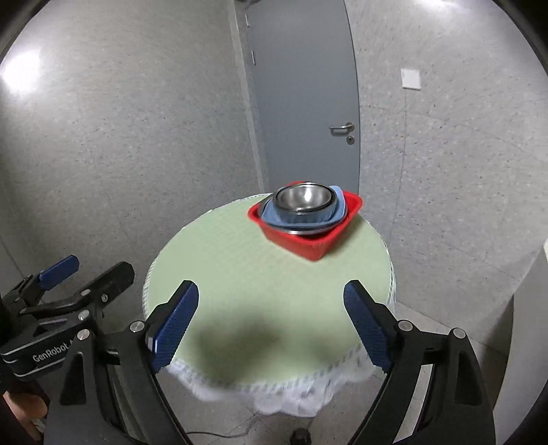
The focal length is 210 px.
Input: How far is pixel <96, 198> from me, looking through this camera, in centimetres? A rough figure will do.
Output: About 94cm from the camera.
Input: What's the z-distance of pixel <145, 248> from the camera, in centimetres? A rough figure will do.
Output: Estimated at 128cm.
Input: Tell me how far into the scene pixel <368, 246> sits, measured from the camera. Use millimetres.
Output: 386mm or so.
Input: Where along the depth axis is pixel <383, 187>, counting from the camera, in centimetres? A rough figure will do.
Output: Looks like 85cm.
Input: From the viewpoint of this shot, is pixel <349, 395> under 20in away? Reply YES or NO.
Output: NO
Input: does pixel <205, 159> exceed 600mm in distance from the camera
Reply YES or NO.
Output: YES
